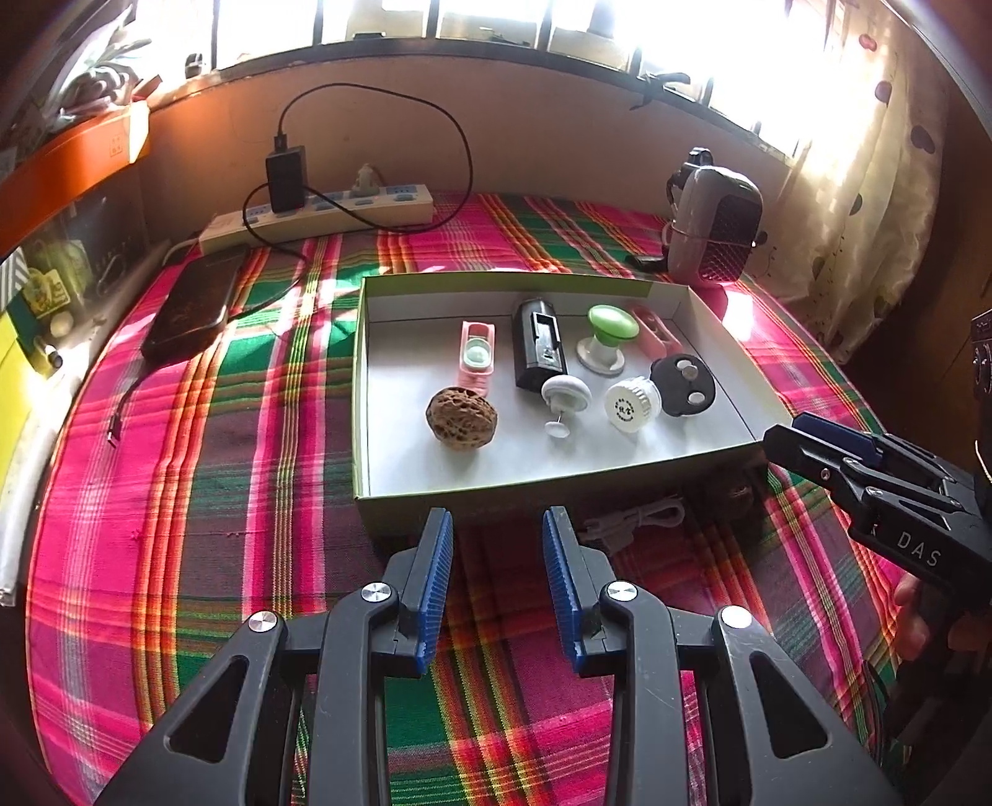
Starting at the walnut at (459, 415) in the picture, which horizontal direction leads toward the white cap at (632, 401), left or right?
right
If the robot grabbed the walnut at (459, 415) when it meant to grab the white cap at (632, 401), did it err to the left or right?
left
